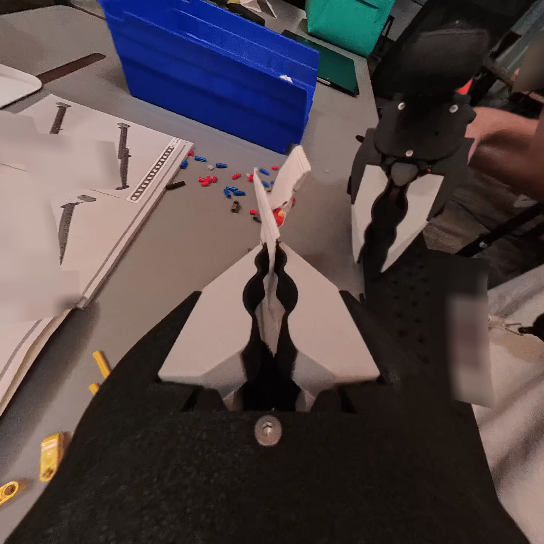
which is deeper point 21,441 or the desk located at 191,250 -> The desk located at 191,250.
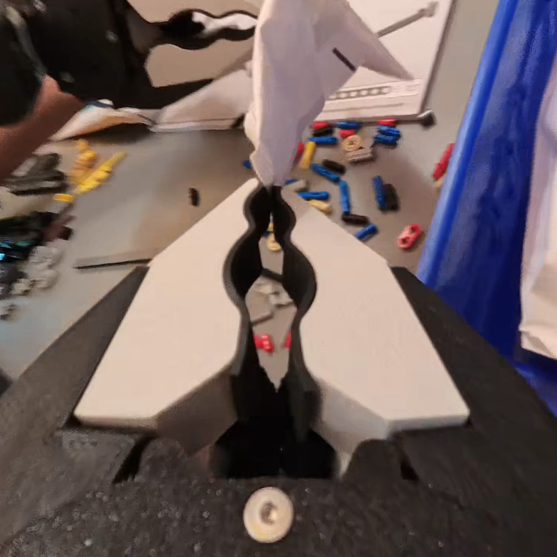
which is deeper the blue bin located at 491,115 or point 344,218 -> Point 344,218.
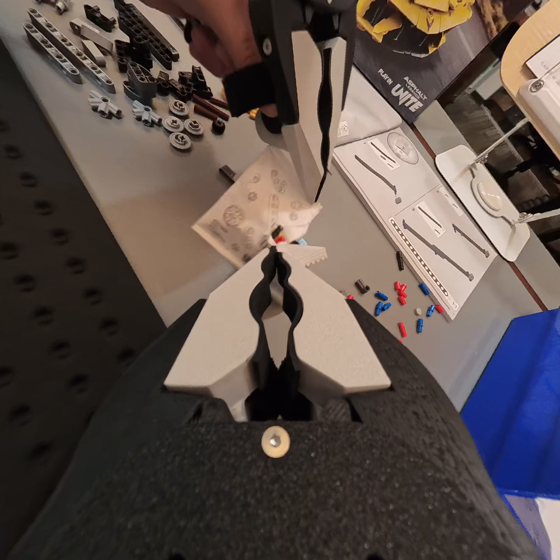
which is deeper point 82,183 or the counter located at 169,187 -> The counter located at 169,187.
